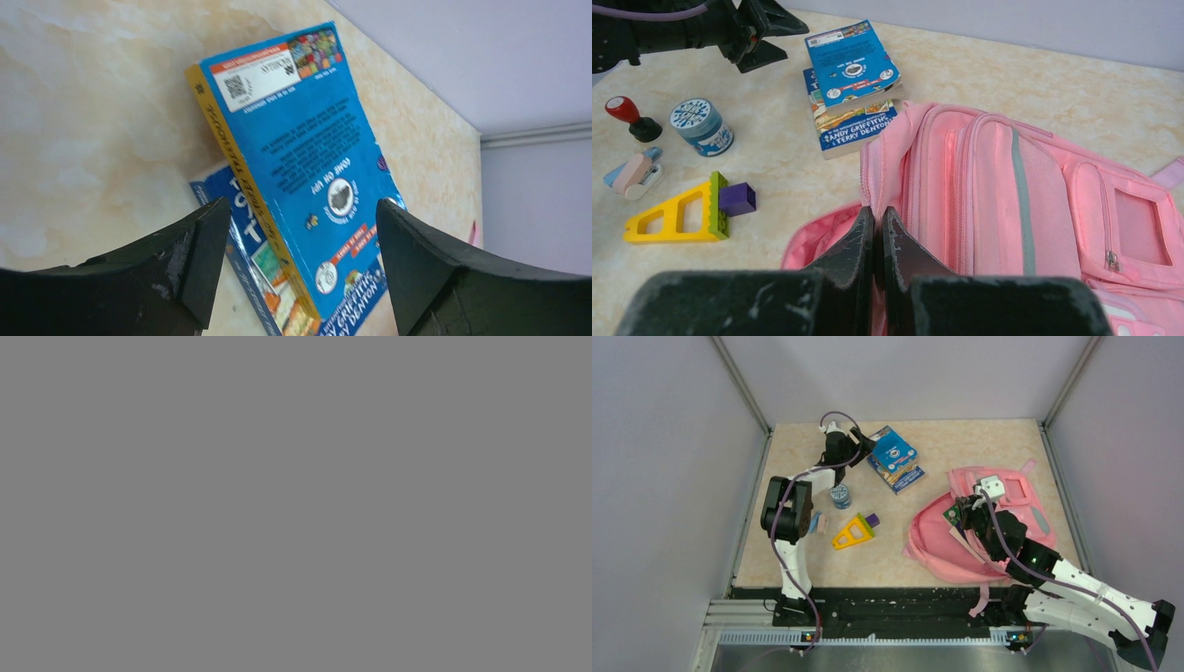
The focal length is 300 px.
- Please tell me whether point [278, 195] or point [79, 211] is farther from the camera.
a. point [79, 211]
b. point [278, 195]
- b
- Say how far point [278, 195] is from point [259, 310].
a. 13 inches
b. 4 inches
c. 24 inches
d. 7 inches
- b
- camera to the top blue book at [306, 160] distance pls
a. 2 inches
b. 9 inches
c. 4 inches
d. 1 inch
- b
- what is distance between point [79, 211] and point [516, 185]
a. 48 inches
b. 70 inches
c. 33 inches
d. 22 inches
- c
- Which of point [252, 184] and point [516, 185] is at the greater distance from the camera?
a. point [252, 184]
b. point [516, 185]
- b
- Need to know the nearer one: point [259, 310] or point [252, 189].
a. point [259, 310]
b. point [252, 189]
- b
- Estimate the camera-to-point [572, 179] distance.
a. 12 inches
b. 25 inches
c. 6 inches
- b
